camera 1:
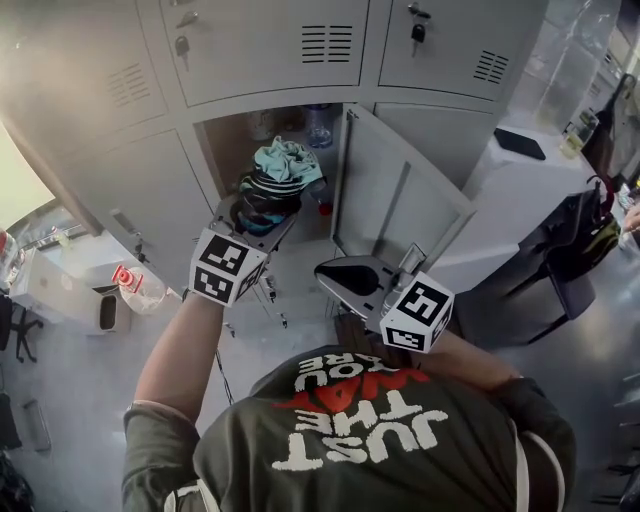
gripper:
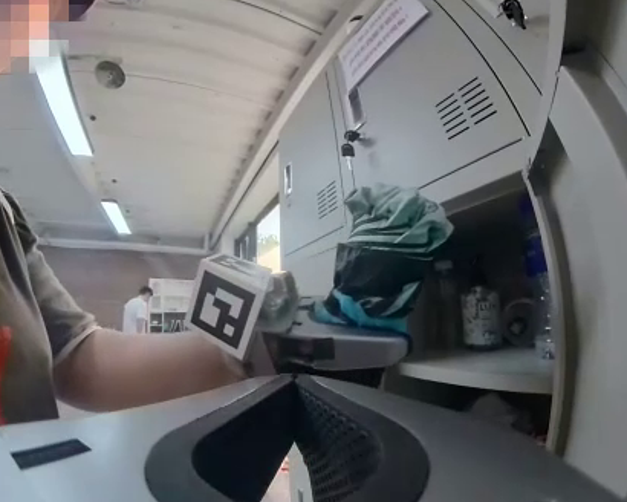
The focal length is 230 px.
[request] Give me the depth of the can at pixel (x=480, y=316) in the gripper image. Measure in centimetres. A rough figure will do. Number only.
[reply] 35
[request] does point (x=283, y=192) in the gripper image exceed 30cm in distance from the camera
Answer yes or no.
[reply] Yes
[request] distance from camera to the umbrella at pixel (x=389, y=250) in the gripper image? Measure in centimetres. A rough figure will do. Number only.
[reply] 18
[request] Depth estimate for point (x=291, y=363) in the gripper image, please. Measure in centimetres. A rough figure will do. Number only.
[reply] 18
